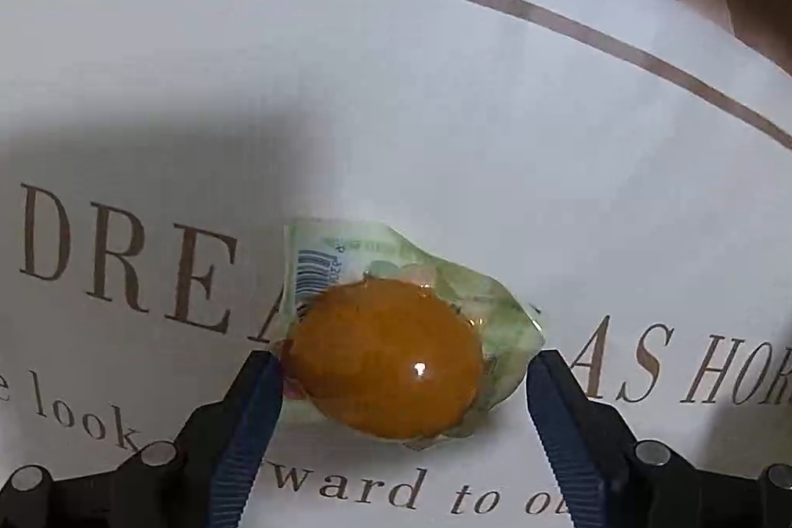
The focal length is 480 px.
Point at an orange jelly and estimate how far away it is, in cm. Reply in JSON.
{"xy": [383, 357], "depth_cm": 10.2}
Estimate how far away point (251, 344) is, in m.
0.116
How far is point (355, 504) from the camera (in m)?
0.132
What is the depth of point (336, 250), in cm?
11.0
